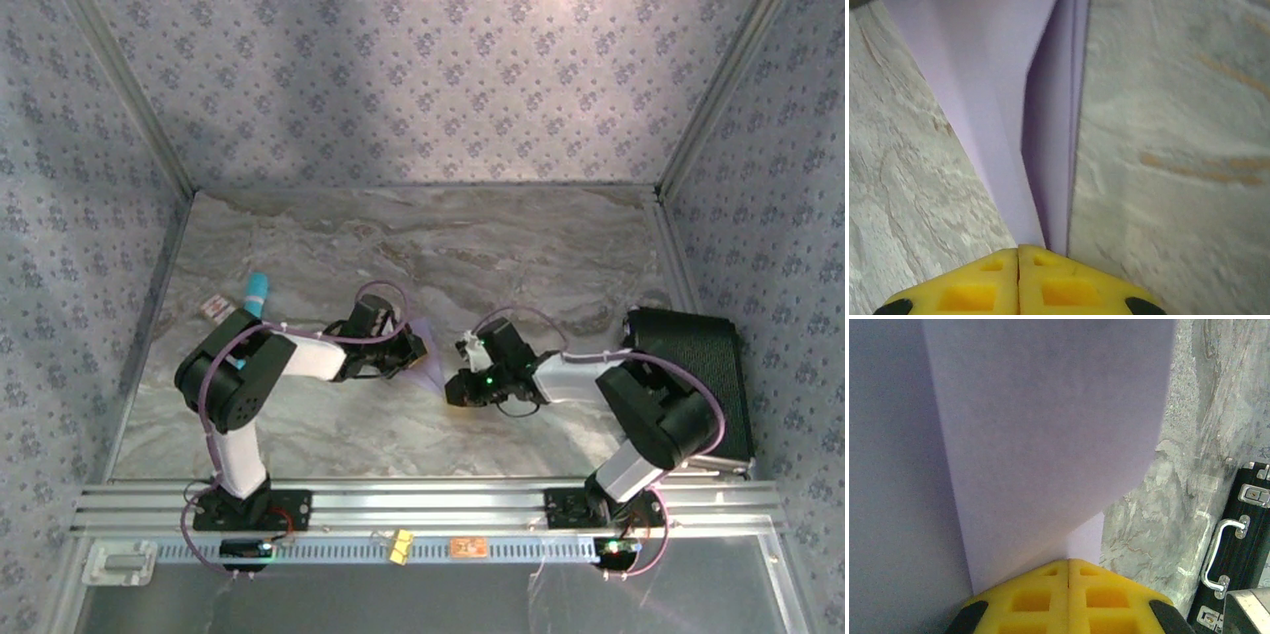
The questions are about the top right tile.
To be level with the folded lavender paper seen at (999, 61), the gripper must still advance 0.024 m.
